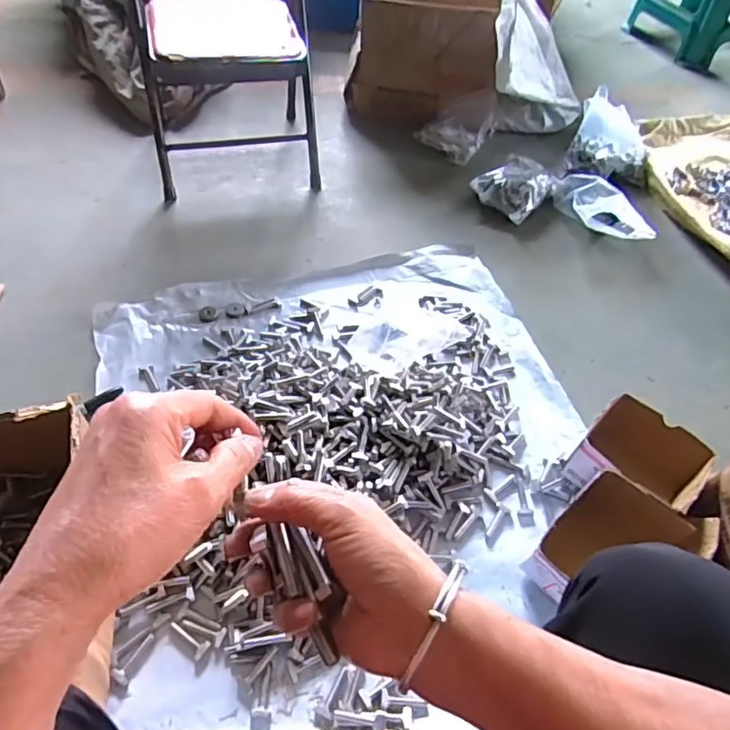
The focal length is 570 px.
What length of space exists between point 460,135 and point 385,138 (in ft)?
0.591

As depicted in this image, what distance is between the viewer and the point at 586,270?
1131 millimetres

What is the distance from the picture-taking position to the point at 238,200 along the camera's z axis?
3.927ft

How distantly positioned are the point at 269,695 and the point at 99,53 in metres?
1.432

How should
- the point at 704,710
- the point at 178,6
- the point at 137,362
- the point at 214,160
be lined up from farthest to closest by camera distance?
the point at 214,160 > the point at 178,6 > the point at 137,362 > the point at 704,710

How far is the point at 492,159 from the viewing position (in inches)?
52.95

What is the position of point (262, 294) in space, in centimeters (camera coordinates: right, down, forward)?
(-18.3, -12.6, 101.9)

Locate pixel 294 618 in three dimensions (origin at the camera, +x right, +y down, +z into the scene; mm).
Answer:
(-35, 127, 285)

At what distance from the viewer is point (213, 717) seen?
2.015 feet

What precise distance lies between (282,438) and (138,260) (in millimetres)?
522

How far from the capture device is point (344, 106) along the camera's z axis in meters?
1.457

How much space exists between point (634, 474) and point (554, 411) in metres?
0.156

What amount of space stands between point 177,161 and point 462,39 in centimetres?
68.4

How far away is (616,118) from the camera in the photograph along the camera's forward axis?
1.207m

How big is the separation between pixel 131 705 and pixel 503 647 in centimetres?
54.1

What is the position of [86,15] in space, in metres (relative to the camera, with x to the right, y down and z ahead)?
(-0.670, -0.843, 1.385)

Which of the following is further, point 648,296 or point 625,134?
point 625,134

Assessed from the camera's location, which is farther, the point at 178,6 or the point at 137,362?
the point at 178,6

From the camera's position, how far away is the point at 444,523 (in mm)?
755

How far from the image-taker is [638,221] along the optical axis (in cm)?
113.8

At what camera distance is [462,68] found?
1271mm

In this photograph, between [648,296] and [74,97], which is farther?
[74,97]

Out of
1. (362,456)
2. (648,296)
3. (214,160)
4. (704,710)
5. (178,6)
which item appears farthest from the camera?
(214,160)
